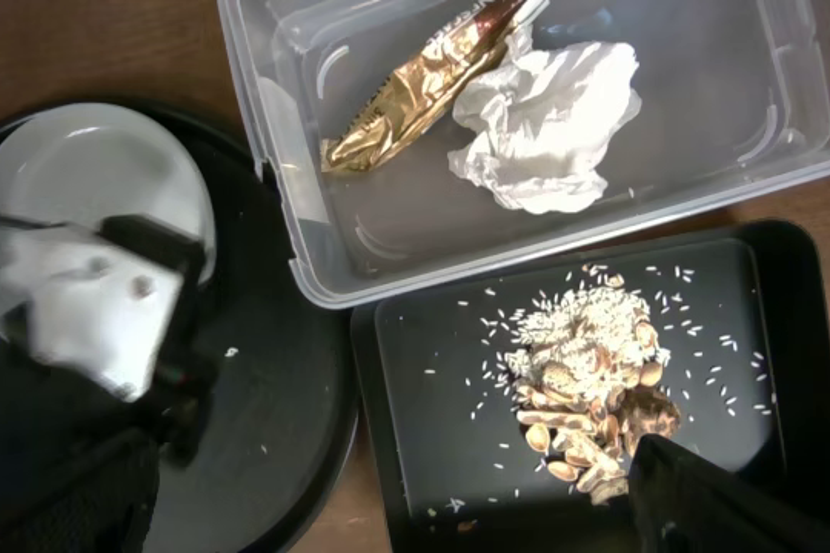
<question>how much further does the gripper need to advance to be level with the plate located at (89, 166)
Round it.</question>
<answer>11 in</answer>
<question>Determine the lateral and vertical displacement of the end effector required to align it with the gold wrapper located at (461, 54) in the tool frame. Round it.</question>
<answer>right by 2 in, up by 3 in</answer>
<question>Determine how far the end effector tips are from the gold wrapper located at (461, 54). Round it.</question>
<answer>11 in</answer>
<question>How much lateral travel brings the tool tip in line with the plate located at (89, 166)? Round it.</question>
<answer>left by 9 in</answer>
